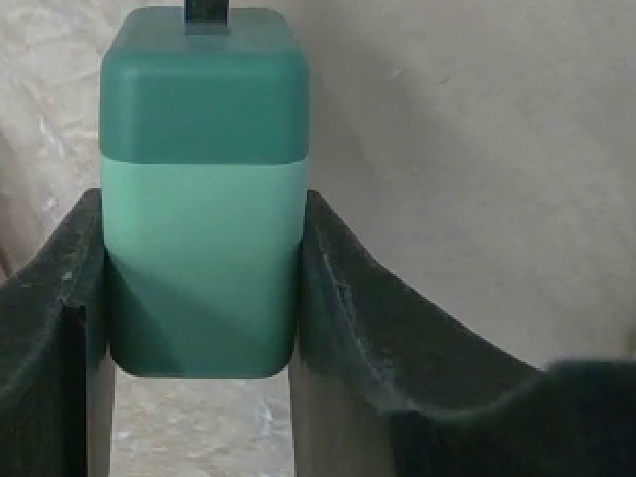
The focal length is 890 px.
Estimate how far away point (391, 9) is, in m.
0.157
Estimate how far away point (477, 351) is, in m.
0.081
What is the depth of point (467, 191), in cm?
16.4
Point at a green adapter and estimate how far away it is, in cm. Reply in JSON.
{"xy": [201, 64], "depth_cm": 11.0}
